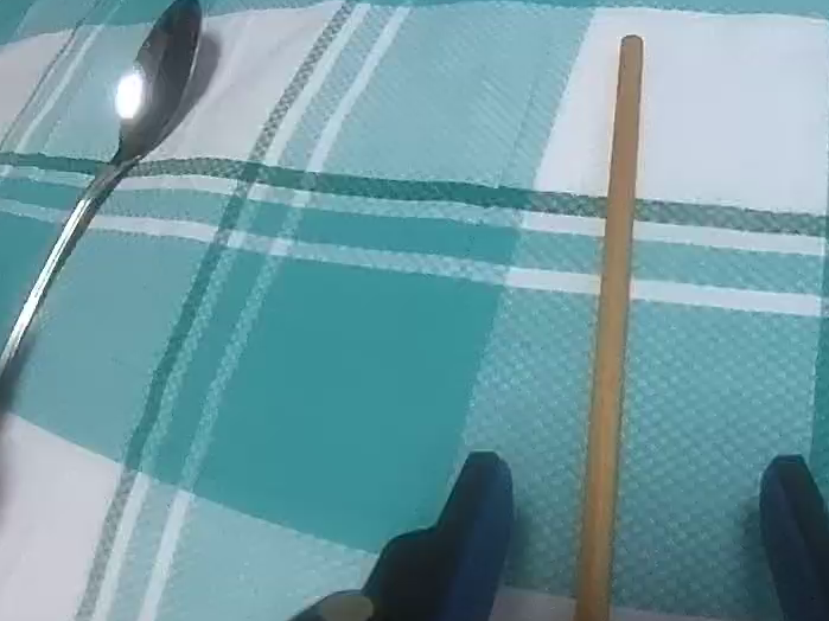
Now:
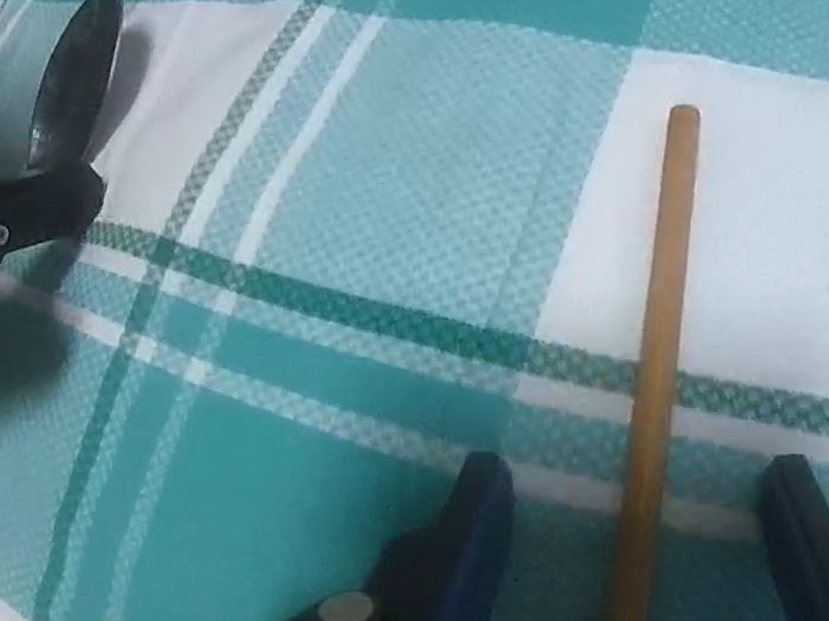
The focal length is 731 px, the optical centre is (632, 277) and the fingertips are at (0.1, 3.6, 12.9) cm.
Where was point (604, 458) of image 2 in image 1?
[585, 257]
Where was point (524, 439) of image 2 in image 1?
[529, 252]
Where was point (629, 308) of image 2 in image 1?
[599, 165]
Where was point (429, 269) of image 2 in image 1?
[456, 156]
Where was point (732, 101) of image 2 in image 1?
[668, 32]
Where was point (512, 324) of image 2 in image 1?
[517, 182]
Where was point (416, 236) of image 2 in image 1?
[445, 137]
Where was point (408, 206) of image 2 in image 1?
[438, 120]
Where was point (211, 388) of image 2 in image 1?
[292, 256]
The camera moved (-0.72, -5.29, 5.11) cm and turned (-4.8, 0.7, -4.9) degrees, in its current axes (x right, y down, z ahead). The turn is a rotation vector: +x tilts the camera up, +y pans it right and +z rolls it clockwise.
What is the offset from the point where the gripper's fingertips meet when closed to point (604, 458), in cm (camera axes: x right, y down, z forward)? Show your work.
Match in image 1: (585, 257)
Lens distortion: small
Corrected for the turn = (585, 257) rotated by (4.8, -0.7, 4.9) degrees = (580, 191)
Disparity in y = 191 - 458 = -267 px
Pixels from centre = 191 - 277 = -86 px
Depth = (focal length × move down - pixels from centre × move ahead) / disparity = (731 × (-5.29) - (-86) × 5.11) / (-267) = (-3866.99 - (-439.46)) / (-267) = -3427.53 / (-267) = 12.8 cm
Right of the camera = (x - centre x) × depth / focal length = (604 - 632) × 12.8 / 731 = -0.5 cm
Down from the camera = (y - centre y) × depth / focal length = (458 - 277) × 12.8 / 731 = 3.2 cm
Offset = (right, down, depth) - fingertips = (-0.5, 3.2, 12.8) - (0.1, 3.6, 12.9) = (-0.6, -0.4, -0.1) cm
Is that point where the fingertips would close? yes
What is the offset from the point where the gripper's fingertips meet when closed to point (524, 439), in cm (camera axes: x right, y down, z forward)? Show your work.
Match in image 1: (529, 252)
Lens distortion: small
Corrected for the turn = (529, 252) rotated by (4.8, -0.7, 4.9) degrees = (524, 181)
Disparity in y = 181 - 439 = -258 px
Pixels from centre = 181 - 277 = -96 px
Depth = (focal length × move down - pixels from centre × move ahead) / disparity = (731 × (-5.29) - (-96) × 5.11) / (-258) = (-3866.99 - (-490.56)) / (-258) = -3376.43 / (-258) = 13.1 cm
Right of the camera = (x - centre x) × depth / focal length = (524 - 632) × 13.1 / 731 = -1.9 cm
Down from the camera = (y - centre y) × depth / focal length = (439 - 277) × 13.1 / 731 = 2.9 cm
Offset = (right, down, depth) - fingertips = (-1.9, 2.9, 13.1) - (0.1, 3.6, 12.9) = (-2.0, -0.7, 0.2) cm
Is that point where the fingertips would close? maybe
